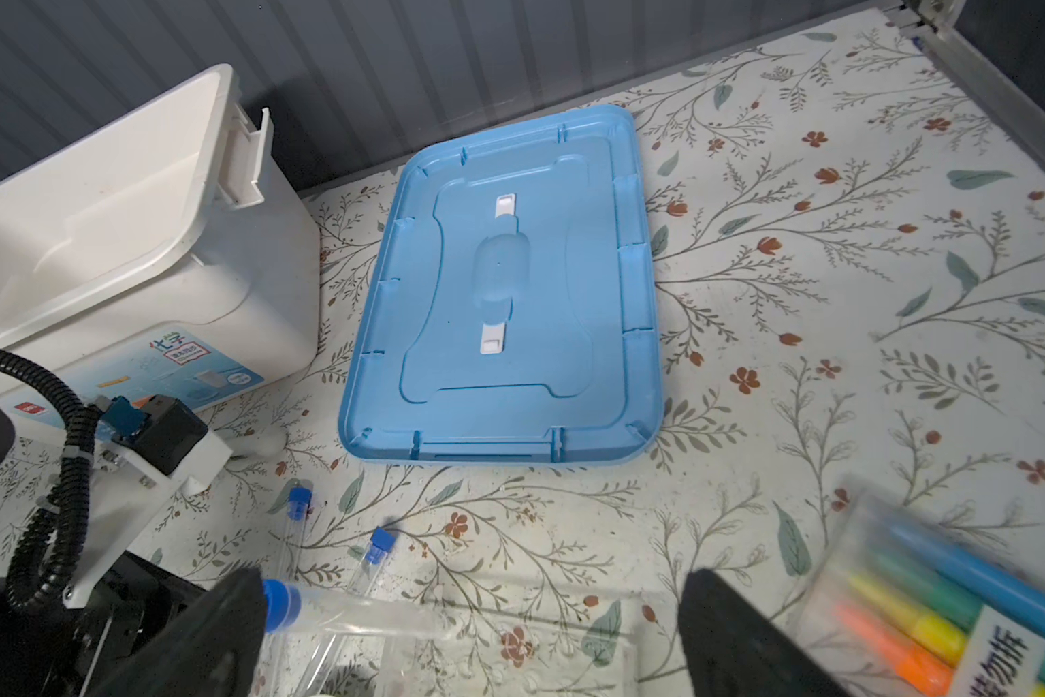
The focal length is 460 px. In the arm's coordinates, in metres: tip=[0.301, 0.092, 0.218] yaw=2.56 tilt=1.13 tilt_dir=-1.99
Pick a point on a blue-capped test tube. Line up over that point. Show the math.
Blue-capped test tube: at (308, 685)
Going straight down, the gripper lands at: (590, 654)
Error right in the picture ~ -0.178 m
Error up in the picture ~ -0.010 m
Picture right, in the arm's axes = (cos(yaw), sin(yaw)) = (cos(2.56), sin(2.56)) = (-0.836, 0.549)
Picture up, in the arm's axes = (-sin(yaw), cos(yaw)) = (-0.549, -0.836)
Move = error right * picture right + error up * picture up = -0.178 * (-0.836, 0.549) + (-0.010) * (-0.549, -0.836) = (0.154, -0.089) m
New position = tip + move = (0.301, 0.092) + (0.154, -0.089) = (0.455, 0.003) m
Distance to move = sqrt(0.154**2 + (-0.089)**2) = 0.178 m
Lined up before the move (within 0.02 m)? 0.178 >= 0.02, so no
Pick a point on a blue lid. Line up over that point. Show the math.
Blue lid: at (508, 345)
Going straight down, the gripper lands at: (590, 654)
Error right in the picture ~ -0.032 m
Error up in the picture ~ 0.193 m
Picture right, in the arm's axes = (cos(yaw), sin(yaw)) = (cos(2.56), sin(2.56)) = (-0.836, 0.549)
Picture up, in the arm's axes = (-sin(yaw), cos(yaw)) = (-0.549, -0.836)
Move = error right * picture right + error up * picture up = -0.032 * (-0.836, 0.549) + 0.193 * (-0.549, -0.836) = (-0.079, -0.179) m
New position = tip + move = (0.301, 0.092) + (-0.079, -0.179) = (0.222, -0.087) m
Distance to move = sqrt((-0.079)**2 + (-0.179)**2) = 0.196 m
Lined up before the move (within 0.02 m)? 0.196 >= 0.02, so no
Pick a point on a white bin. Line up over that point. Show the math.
White bin: at (131, 265)
Going straight down, the gripper lands at: (590, 654)
Error right in the picture ~ -0.229 m
Error up in the picture ~ 0.187 m
Picture right, in the arm's axes = (cos(yaw), sin(yaw)) = (cos(2.56), sin(2.56)) = (-0.836, 0.549)
Picture up, in the arm's axes = (-sin(yaw), cos(yaw)) = (-0.549, -0.836)
Move = error right * picture right + error up * picture up = -0.229 * (-0.836, 0.549) + 0.187 * (-0.549, -0.836) = (0.089, -0.282) m
New position = tip + move = (0.301, 0.092) + (0.089, -0.282) = (0.390, -0.190) m
Distance to move = sqrt(0.089**2 + (-0.282)**2) = 0.296 m
Lined up before the move (within 0.02 m)? 0.296 >= 0.02, so no
